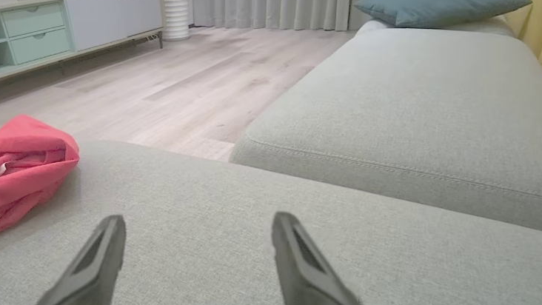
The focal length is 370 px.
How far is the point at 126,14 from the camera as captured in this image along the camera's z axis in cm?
269.5

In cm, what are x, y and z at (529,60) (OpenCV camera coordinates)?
(66.1, -23.4, 111.7)

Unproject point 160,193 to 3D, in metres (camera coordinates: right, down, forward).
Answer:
(-0.128, 0.047, 0.408)

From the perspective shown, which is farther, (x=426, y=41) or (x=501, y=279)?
(x=426, y=41)

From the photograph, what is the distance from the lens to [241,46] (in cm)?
314.6

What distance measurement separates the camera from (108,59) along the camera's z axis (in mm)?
2823

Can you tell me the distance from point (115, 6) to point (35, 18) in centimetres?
68.6

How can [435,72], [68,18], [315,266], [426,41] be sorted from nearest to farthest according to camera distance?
[315,266] → [435,72] → [426,41] → [68,18]

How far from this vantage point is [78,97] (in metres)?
1.954

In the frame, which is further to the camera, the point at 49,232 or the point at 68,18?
the point at 68,18

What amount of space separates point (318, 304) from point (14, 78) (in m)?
2.931

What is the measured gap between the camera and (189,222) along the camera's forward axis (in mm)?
355

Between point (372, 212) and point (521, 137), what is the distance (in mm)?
363

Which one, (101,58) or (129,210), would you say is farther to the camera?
(101,58)

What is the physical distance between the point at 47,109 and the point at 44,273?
1807mm

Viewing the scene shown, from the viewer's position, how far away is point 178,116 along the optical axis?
1702 mm

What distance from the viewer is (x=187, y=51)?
303.2 cm

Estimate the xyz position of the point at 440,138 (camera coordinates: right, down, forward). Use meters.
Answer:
(0.250, -0.018, 0.619)

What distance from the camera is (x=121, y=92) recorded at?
2050mm

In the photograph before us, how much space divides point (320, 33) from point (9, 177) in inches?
138.17

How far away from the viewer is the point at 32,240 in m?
0.321

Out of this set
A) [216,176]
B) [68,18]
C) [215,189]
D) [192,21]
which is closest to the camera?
[215,189]

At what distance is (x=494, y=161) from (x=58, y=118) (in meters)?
1.748
